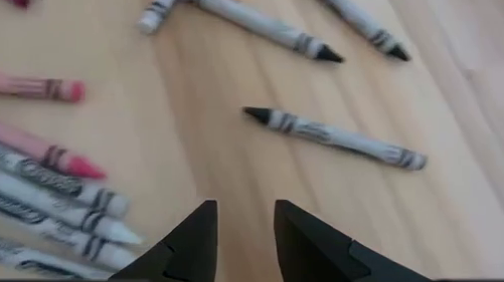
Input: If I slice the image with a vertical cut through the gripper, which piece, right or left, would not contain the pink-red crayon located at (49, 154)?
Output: Right
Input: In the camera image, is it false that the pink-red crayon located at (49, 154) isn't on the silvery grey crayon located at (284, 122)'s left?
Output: Yes
